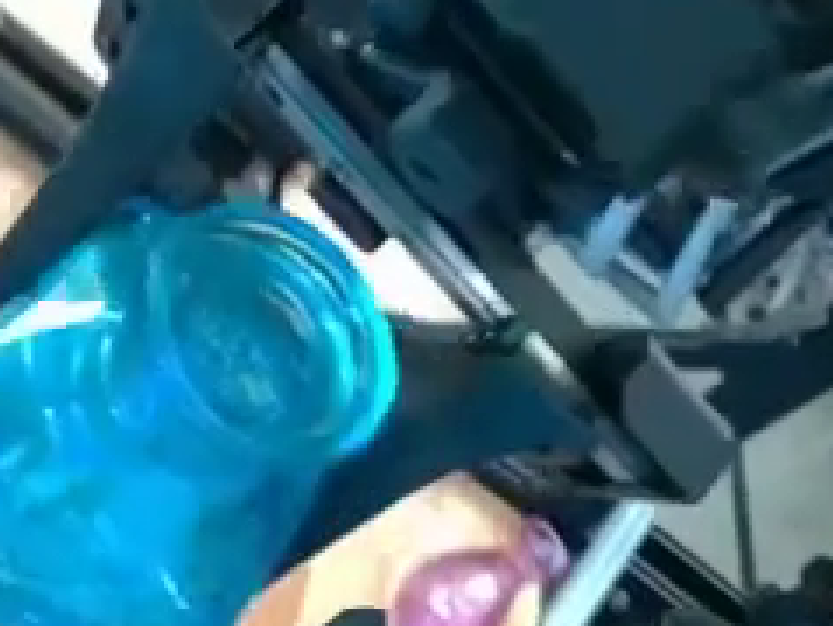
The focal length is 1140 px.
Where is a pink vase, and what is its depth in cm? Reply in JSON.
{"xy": [467, 582], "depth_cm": 65.7}
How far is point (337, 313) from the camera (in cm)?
18.4
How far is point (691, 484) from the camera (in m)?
0.24
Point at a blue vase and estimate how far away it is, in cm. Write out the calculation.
Position in the image: (131, 424)
Edges: (2, 315), (291, 536)
Apparent size = sqrt((291 - 2)^2 + (536 - 315)^2) = 364 px
True size ≈ 6.4 cm
Depth = focal length * true size / apparent size = 1140 * 6.4 / 364 = 20.0 cm
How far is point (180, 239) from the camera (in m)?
0.18
